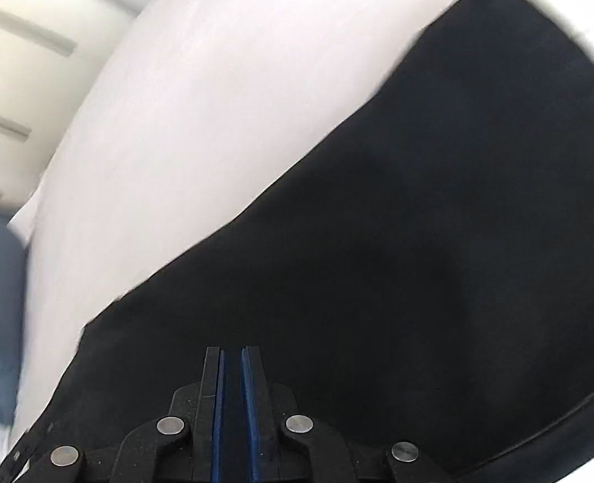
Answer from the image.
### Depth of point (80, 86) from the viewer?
1.84 metres

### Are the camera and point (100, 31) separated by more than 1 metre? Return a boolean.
True

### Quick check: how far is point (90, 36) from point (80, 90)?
0.41 metres

